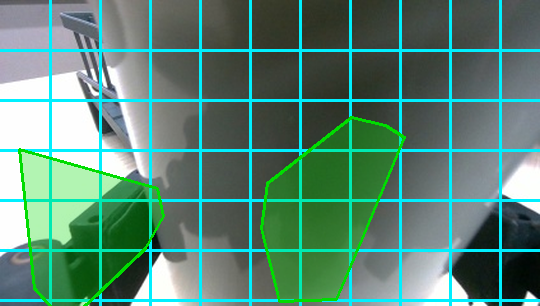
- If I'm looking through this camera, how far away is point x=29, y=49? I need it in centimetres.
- 124.9 cm
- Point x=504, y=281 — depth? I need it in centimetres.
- 6.4 cm
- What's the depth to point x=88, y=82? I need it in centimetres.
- 22.3 cm
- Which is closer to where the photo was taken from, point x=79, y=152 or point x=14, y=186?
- Point x=14, y=186
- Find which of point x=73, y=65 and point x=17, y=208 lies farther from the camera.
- Point x=73, y=65
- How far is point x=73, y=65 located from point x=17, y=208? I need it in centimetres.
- 154.7 cm
